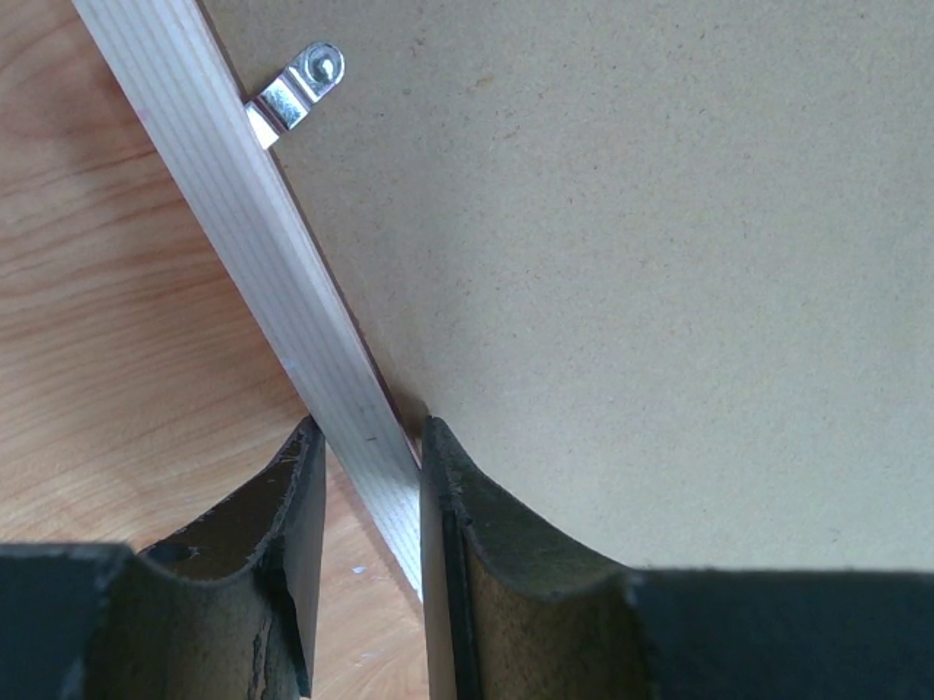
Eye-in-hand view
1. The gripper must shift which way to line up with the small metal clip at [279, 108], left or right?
Left
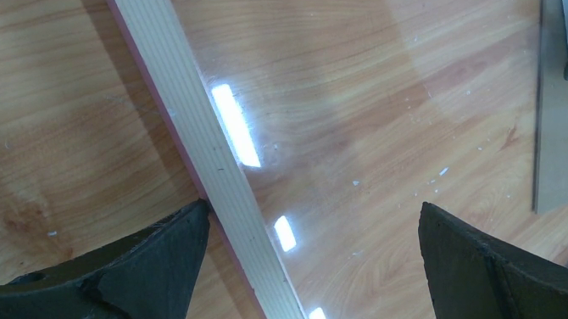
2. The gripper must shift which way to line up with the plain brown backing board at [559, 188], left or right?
Right
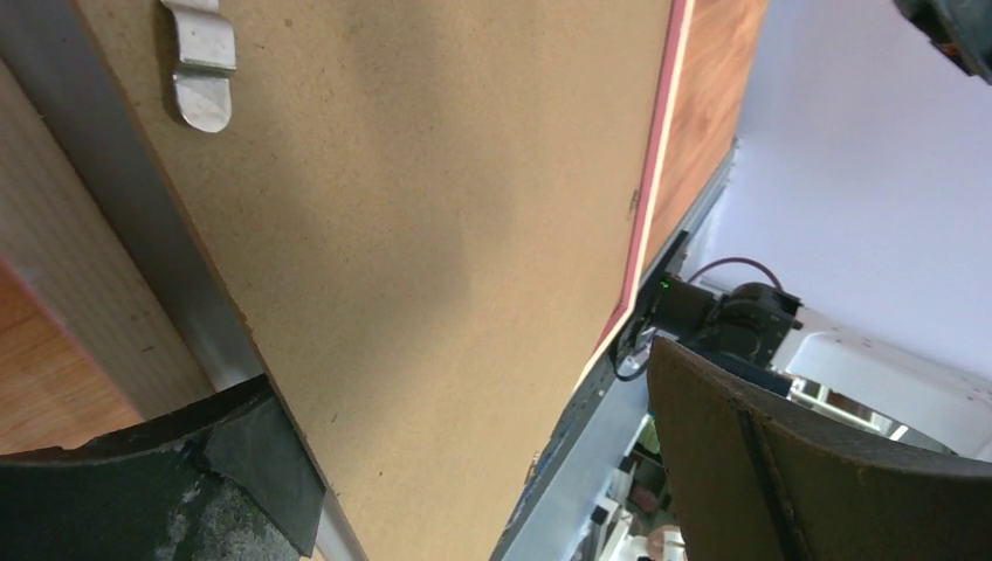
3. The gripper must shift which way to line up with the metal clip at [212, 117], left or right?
Left
